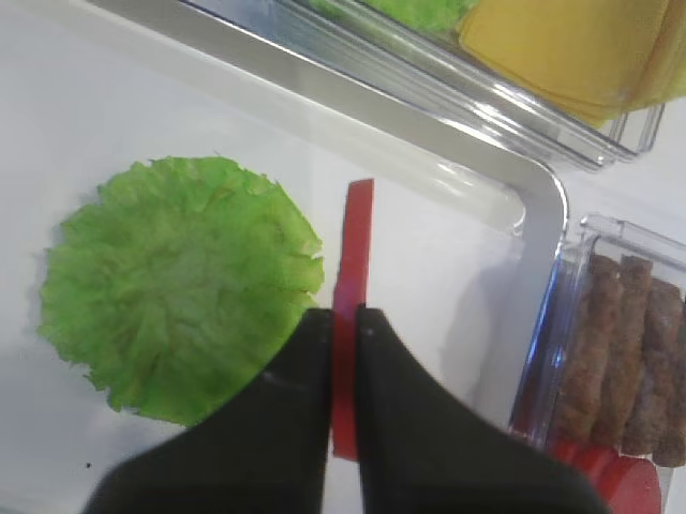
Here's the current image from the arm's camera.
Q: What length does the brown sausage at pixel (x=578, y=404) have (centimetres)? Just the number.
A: 8.1
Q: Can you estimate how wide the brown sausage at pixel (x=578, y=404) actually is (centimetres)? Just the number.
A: 1.5
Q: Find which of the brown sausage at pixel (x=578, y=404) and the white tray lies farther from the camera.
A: white tray
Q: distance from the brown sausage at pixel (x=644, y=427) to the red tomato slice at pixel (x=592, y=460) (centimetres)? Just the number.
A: 3.2
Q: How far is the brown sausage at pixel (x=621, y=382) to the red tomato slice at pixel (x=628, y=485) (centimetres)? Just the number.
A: 7.5
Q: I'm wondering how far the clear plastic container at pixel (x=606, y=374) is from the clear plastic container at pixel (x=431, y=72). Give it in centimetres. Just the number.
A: 15.5
